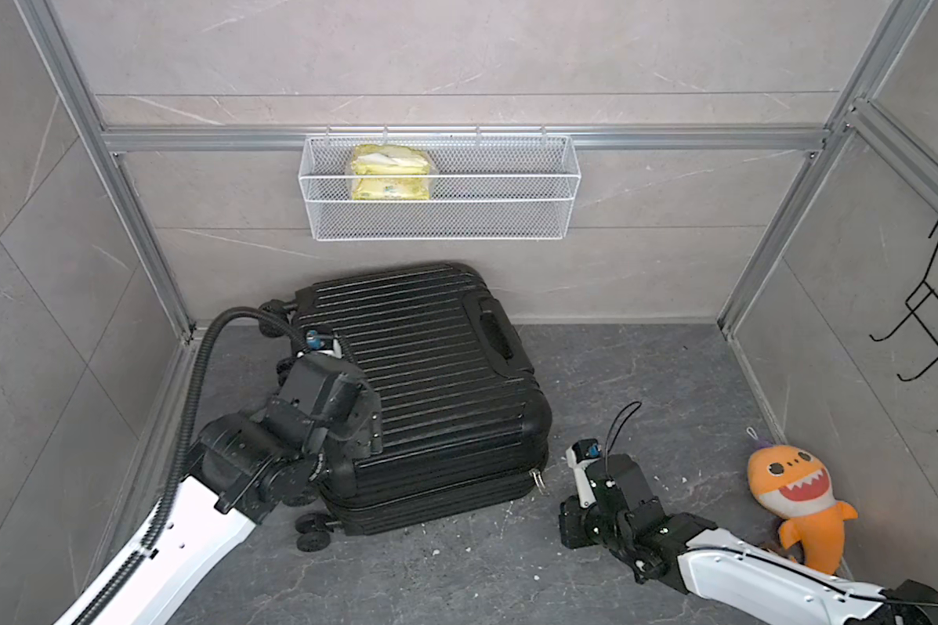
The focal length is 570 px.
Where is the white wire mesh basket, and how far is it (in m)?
(479, 186), 0.914 m
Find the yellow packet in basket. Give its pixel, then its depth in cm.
(378, 173), 89.0 cm
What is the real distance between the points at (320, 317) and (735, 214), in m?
0.79
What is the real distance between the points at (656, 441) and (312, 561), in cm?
64.4
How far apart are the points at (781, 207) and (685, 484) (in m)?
0.54
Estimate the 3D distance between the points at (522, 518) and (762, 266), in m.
0.70
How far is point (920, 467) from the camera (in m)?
0.81
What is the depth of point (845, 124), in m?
0.90
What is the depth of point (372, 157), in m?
0.86
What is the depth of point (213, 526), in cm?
42.9
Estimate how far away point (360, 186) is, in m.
0.89
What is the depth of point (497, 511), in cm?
95.6
